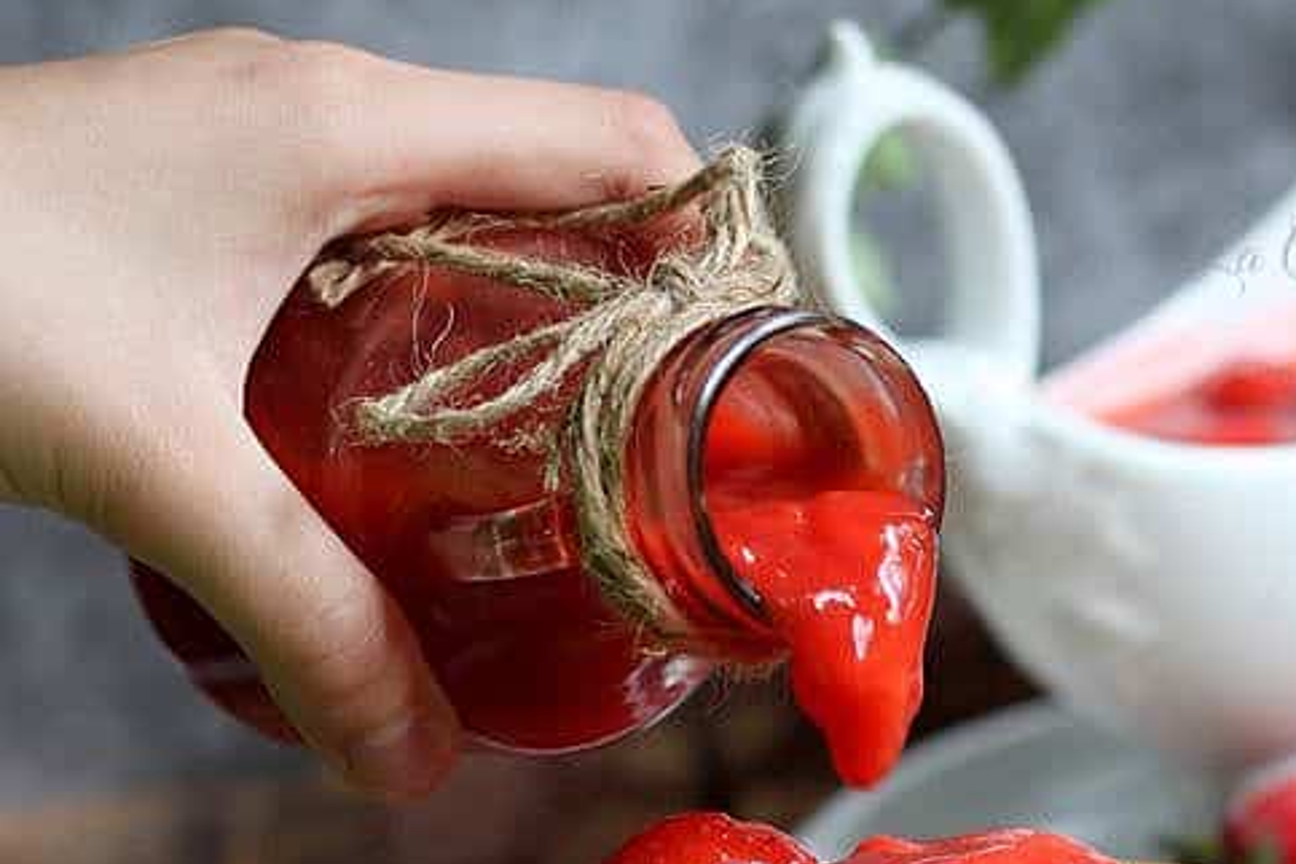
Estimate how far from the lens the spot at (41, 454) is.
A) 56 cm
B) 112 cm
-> A
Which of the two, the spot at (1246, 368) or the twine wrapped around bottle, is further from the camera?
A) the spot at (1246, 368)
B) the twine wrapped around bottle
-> A
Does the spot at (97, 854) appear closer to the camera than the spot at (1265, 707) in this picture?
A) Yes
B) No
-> B
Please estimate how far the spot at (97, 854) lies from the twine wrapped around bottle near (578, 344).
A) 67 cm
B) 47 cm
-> B
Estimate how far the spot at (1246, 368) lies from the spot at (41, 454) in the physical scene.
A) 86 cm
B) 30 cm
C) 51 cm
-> B
